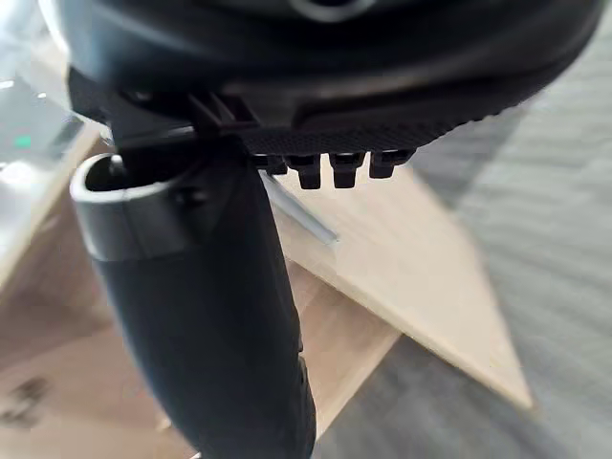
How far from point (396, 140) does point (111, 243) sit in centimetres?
5.7

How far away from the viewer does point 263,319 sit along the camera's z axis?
0.198 feet

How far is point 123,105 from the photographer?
0.150ft

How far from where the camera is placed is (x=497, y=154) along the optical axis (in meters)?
0.934

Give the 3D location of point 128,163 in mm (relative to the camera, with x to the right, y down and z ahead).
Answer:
(-32, -12, 49)

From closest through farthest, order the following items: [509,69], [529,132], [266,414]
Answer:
[509,69] < [266,414] < [529,132]

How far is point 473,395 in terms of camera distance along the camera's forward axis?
614mm

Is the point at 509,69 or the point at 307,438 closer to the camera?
the point at 509,69

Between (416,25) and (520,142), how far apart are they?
1.106m

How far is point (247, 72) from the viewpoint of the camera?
43 mm

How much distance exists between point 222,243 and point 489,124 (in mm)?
1238

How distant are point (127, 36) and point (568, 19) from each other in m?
0.062

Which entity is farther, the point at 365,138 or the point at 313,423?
the point at 313,423

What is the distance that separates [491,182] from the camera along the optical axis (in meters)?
0.894

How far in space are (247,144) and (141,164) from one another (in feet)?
0.068

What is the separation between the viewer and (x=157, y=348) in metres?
0.052

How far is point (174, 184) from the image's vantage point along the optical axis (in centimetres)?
4.8

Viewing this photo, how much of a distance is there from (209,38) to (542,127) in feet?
3.770

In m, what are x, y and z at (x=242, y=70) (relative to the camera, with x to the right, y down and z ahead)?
(-0.010, -0.024, 0.043)

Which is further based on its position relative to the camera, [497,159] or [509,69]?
[497,159]

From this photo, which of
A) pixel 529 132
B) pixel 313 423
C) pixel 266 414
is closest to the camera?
pixel 266 414

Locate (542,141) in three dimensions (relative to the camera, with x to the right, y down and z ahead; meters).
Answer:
(0.686, -0.276, 0.856)

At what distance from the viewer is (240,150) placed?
5.9 centimetres
